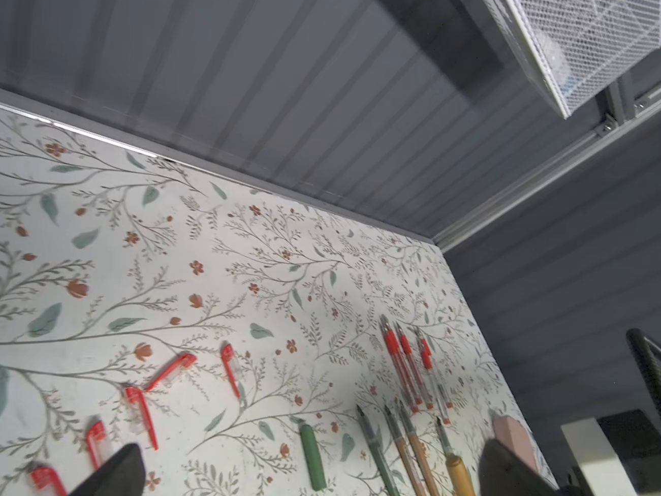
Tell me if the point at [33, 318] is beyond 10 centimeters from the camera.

yes

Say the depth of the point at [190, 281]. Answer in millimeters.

around 358 millimeters

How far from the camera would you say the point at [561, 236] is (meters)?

around 0.822 meters

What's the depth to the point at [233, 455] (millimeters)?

around 296 millimeters

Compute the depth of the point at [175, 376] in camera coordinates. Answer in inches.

around 11.5 inches

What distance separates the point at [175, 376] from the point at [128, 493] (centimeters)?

around 23.5 centimeters

